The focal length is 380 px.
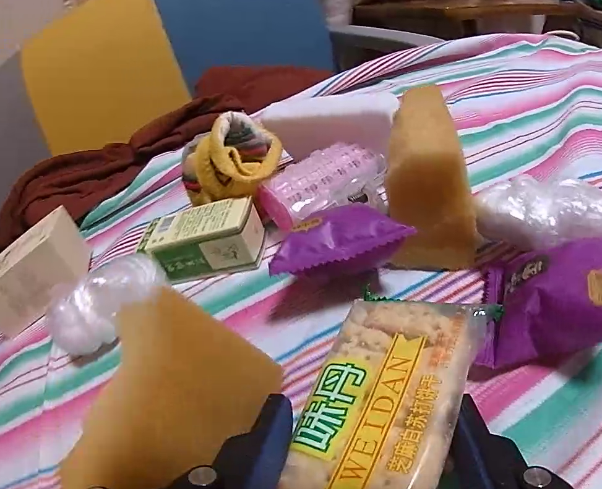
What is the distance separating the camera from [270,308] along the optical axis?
0.598ft

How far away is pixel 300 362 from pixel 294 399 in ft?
0.057

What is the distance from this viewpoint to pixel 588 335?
0.093 metres

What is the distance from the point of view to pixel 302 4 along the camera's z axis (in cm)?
83.2

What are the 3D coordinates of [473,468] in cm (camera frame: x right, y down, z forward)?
(4.1, 5.4, 7.3)

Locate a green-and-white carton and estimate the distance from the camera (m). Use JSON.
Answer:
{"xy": [205, 239], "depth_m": 0.198}

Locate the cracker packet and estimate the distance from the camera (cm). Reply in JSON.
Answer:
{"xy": [370, 439], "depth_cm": 9.2}

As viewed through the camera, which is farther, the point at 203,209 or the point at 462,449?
the point at 203,209

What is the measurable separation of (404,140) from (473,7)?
0.856m

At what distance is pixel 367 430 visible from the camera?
0.094 metres

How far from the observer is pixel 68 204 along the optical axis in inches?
13.13

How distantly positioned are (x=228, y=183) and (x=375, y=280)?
0.100 metres

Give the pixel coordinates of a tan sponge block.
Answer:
[165, 397]

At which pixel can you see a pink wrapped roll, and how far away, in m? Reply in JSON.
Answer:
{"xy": [321, 180], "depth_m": 0.205}

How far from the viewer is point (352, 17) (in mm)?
1042

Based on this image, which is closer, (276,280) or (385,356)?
(385,356)

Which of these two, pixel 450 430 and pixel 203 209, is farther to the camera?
pixel 203 209

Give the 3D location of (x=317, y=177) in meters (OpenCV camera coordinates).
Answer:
(0.008, -0.037, 0.206)

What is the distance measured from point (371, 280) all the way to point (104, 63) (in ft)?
2.997

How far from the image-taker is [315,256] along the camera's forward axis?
0.482 ft

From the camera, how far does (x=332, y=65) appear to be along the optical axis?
0.911 m
